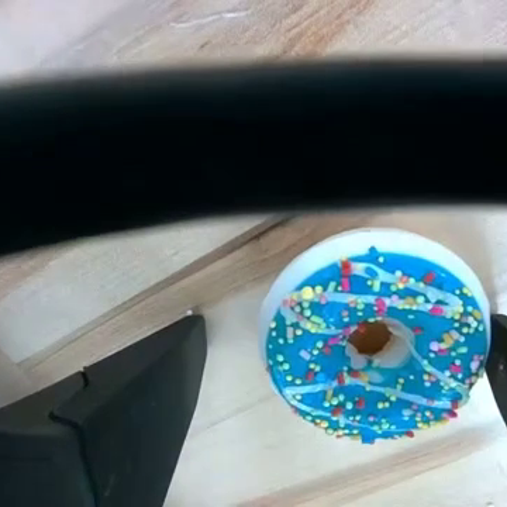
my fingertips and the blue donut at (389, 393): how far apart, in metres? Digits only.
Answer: 0.016
